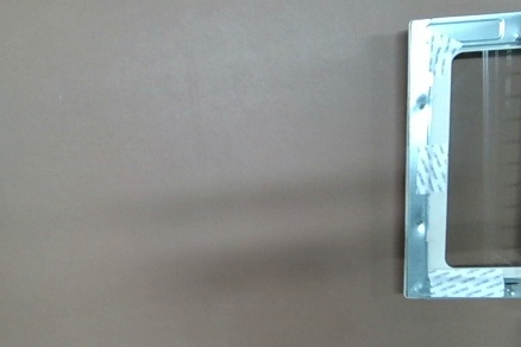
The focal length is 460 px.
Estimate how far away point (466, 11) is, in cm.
47.7
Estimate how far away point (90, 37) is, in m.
0.511
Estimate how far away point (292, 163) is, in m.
0.517
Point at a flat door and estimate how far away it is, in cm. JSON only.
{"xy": [424, 161], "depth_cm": 47.0}
